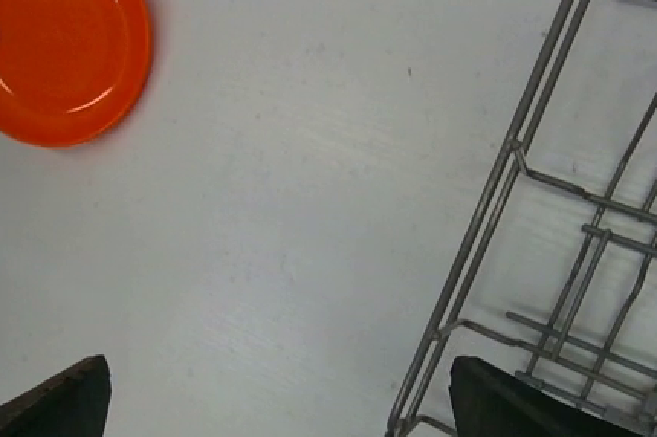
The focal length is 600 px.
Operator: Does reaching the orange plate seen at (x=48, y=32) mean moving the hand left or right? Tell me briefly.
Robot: Should be left.
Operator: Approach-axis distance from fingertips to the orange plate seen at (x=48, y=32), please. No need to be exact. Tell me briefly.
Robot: Roughly 0.34 m.
